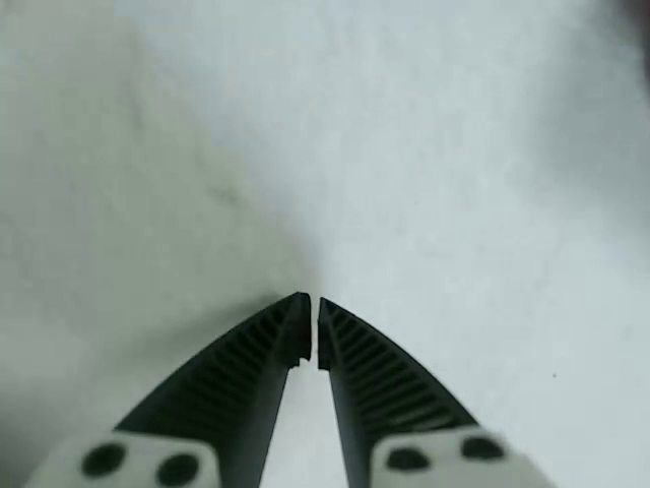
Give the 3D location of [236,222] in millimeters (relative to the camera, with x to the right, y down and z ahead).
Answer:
(-27, -6, 124)

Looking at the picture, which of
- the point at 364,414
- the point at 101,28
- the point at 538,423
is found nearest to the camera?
the point at 364,414

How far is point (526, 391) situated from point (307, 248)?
8.4 centimetres

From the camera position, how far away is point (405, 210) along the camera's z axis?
0.13 m

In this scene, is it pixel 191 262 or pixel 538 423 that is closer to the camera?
pixel 191 262

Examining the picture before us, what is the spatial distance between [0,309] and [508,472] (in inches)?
4.72

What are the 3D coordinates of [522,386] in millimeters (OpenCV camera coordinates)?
(59, 45, 145)

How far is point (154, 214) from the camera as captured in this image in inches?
4.71

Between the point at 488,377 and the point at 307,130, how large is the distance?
93mm

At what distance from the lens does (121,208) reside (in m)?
0.12

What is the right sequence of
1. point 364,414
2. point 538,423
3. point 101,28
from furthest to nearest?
1. point 538,423
2. point 101,28
3. point 364,414

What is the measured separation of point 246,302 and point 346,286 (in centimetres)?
2.9

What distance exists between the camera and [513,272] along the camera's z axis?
14.1 centimetres

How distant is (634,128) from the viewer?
0.475 ft

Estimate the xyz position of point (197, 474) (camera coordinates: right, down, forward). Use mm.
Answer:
(-22, 36, 72)

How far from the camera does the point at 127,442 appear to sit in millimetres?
76

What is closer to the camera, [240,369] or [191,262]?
[240,369]

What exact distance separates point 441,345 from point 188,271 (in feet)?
0.25

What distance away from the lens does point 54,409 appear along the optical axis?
11.8cm

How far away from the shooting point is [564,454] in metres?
0.15

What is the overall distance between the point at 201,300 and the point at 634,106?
0.14 metres

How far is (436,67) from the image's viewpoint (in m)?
0.13

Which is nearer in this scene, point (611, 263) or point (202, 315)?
point (202, 315)
